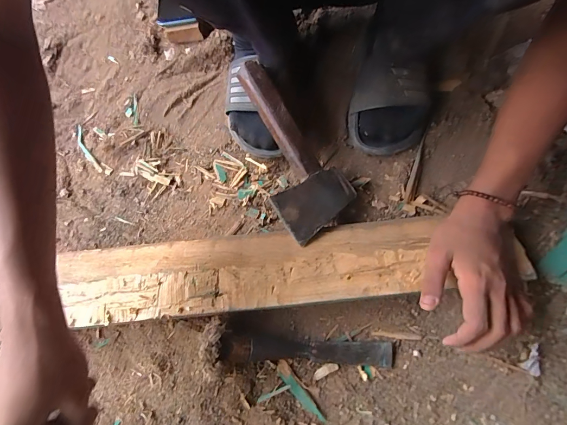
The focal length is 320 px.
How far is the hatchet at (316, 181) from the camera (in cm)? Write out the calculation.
Edge pixels: (238, 69), (342, 210)
True size ≈ 22.7 cm
Size in the image = √((342 − 238)² + (210 − 69)²) = 175 px
Distance = focal length × true size / size in the image = 320 × 22.7 / 175 = 41.5 cm
